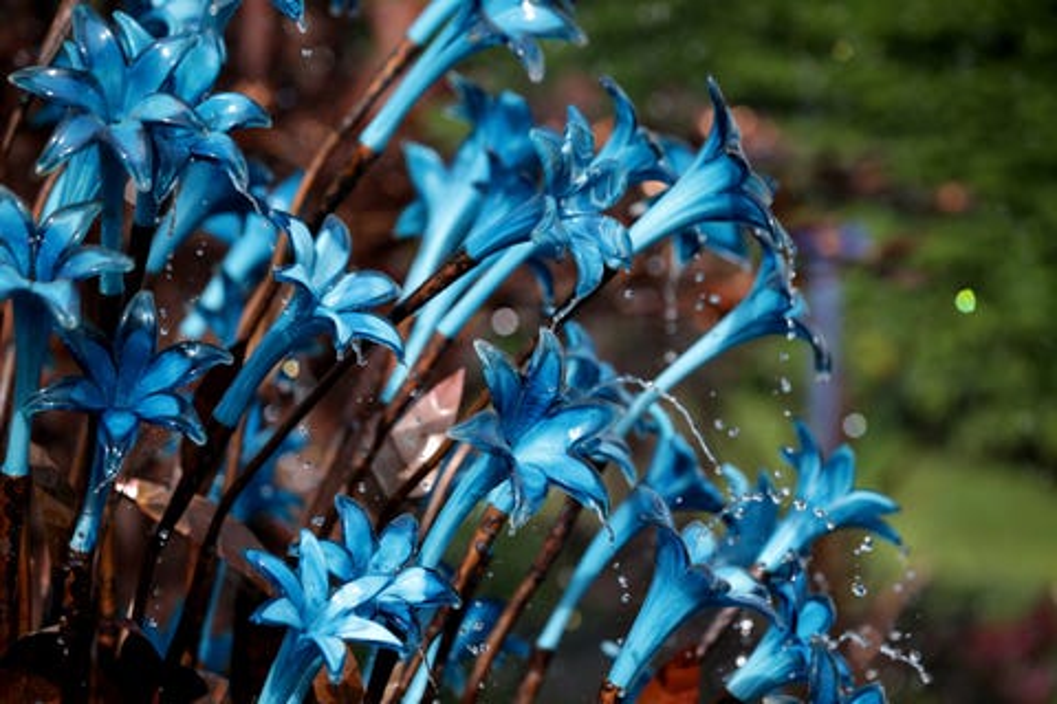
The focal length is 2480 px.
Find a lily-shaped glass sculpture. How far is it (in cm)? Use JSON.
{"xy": [126, 397], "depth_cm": 149.5}
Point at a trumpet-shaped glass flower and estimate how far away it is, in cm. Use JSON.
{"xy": [635, 518], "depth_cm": 174.1}
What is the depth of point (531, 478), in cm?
152.3
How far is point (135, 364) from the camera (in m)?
1.492
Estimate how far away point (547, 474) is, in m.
1.523
